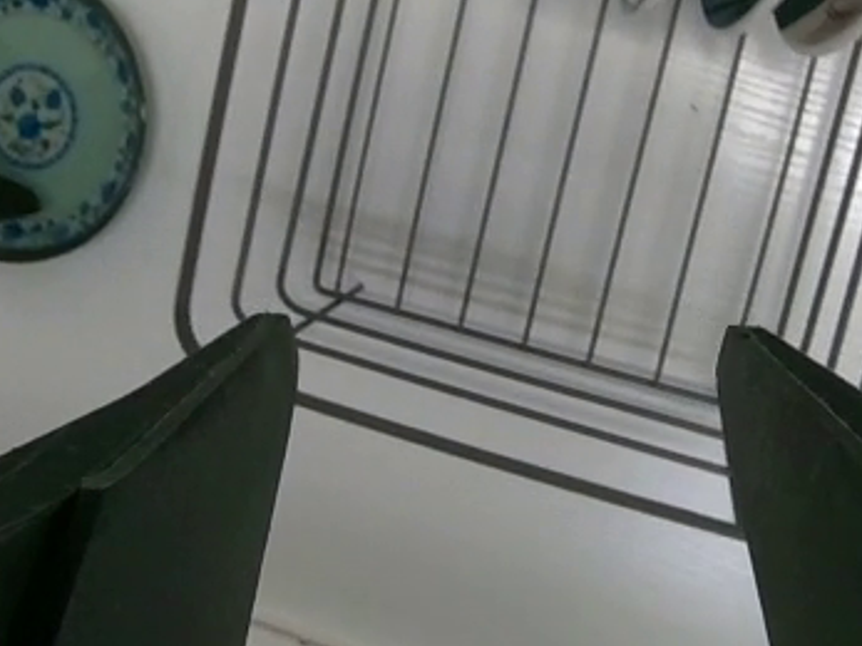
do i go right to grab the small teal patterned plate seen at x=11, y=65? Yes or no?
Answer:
no
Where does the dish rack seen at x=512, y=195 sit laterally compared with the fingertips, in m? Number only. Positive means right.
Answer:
0.003
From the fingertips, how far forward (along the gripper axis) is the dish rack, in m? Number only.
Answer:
0.220
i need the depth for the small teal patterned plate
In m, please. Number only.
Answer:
0.497
